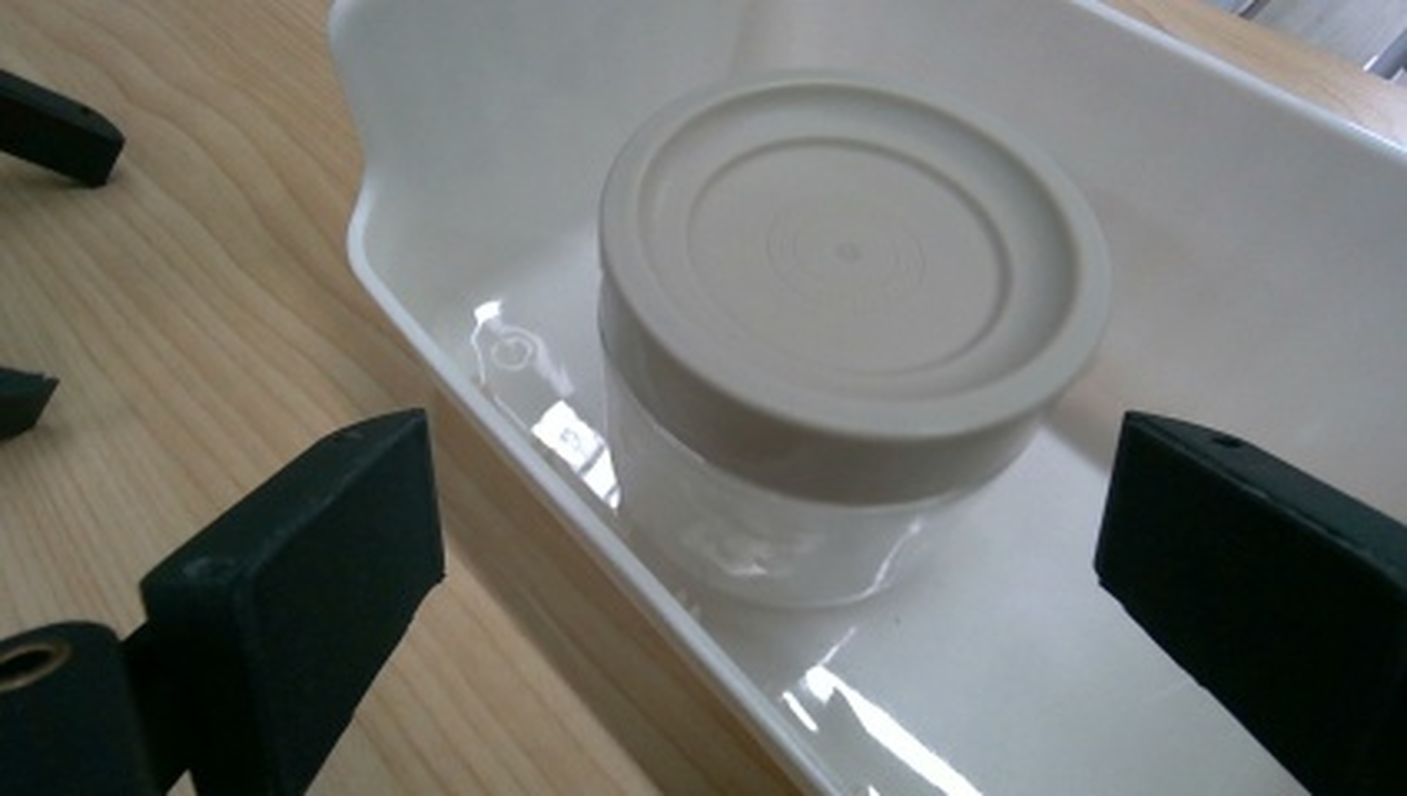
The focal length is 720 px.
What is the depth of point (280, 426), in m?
0.189
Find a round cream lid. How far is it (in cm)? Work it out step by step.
Position in the image: (857, 266)
Edge pixels: (605, 286), (1106, 286)
Apparent size = 1106 - 605 = 501 px
Actual size ≈ 7.3 cm
Depth = focal length * actual size / apparent size = 720 * 7.3 / 501 = 10.5 cm
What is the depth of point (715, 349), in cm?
9.7
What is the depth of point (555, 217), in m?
0.214
